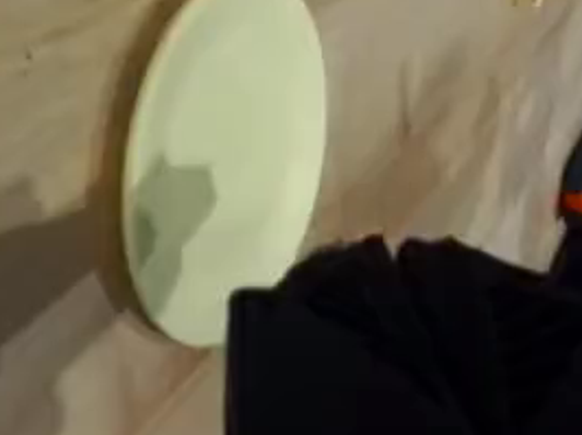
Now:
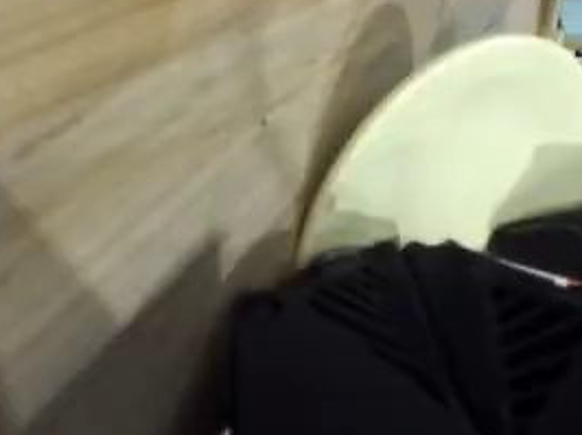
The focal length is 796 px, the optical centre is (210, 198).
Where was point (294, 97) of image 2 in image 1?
[74, 31]
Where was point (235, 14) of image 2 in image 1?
out of view
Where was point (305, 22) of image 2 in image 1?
out of view
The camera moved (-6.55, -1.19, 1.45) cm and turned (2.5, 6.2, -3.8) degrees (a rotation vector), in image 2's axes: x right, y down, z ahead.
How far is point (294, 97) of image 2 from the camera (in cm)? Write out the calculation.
Match in image 1: (74, 31)
Lens distortion: small
Without the rotation = (74, 31) rotated by (-2.5, -6.2, 3.8) degrees = (-5, 52)
Disparity in x = -5 - 294 = -299 px
Pixels from centre = -5 - 210 = -215 px
Depth = (focal length × move right - pixels from centre × move ahead) / disparity = (796 × (-6.55) - (-215) × 1.45) / (-299) = (-5213.8 - (-311.75)) / (-299) = -4902.05 / (-299) = 16.4 cm
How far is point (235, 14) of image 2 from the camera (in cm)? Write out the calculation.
Match in image 1: out of view, so can't triangulate
Depth by eye ≈ 13.1 cm
